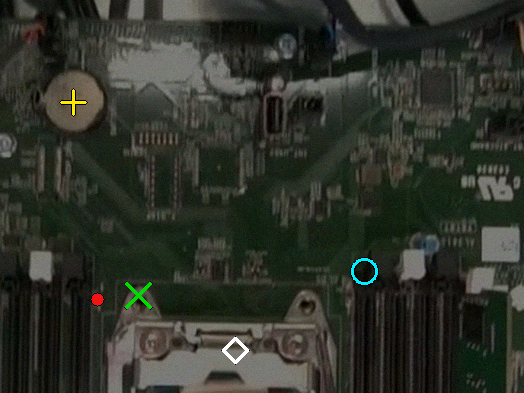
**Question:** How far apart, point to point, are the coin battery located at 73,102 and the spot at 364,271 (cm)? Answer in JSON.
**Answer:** {"value_cm": 11.0}

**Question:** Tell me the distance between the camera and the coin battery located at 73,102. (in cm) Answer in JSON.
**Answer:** {"value_cm": 18.6}

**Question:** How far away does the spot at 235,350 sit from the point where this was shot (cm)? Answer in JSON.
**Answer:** {"value_cm": 18.6}

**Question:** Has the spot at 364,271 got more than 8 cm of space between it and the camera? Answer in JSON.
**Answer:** {"value": true}

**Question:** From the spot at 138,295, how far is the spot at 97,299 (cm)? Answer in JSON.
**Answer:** {"value_cm": 1.4}

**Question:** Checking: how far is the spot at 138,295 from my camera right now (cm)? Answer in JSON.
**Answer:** {"value_cm": 18.8}

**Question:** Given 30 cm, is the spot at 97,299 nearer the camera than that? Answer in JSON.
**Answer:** {"value": true}

